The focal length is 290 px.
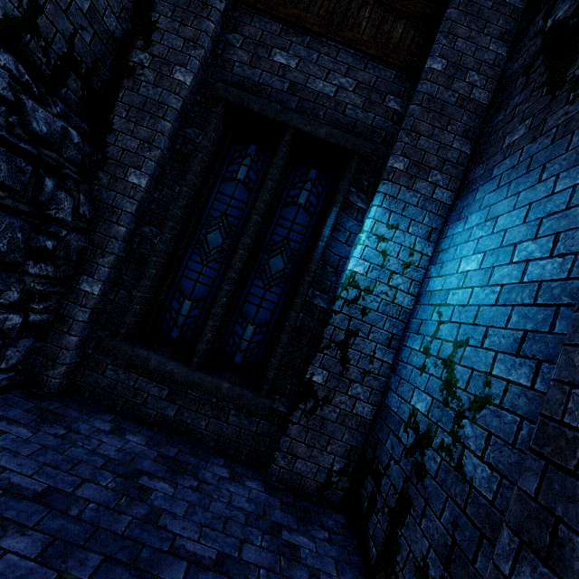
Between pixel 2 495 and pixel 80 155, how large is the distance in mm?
3411

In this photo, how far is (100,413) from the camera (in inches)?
143

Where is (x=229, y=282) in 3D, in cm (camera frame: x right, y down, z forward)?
(-80, -9, 385)

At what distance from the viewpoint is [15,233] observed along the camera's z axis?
293 centimetres

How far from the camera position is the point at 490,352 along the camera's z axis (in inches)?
92.2

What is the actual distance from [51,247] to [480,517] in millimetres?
4573

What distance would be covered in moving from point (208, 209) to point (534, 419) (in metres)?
4.26

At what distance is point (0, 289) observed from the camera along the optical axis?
293 centimetres

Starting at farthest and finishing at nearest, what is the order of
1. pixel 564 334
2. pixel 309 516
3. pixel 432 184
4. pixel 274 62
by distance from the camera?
pixel 274 62 → pixel 432 184 → pixel 309 516 → pixel 564 334

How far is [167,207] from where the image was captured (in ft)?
13.1

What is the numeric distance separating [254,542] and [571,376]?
2.81 meters

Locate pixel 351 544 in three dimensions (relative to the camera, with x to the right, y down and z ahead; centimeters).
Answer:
(66, 272, 310)

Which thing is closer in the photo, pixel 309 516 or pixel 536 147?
pixel 536 147

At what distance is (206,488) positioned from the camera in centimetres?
306

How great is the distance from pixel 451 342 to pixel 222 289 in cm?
274

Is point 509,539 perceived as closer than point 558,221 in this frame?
Yes

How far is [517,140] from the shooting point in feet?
10.3

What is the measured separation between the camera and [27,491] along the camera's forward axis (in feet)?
7.47

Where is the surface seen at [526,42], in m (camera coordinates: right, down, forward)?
(3.11, -3.25, 3.80)

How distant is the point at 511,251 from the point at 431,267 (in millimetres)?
1370

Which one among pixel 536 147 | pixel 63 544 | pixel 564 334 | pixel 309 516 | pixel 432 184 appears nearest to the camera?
pixel 564 334

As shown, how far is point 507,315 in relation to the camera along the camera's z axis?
2.33 m

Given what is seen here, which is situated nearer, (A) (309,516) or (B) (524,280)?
(B) (524,280)
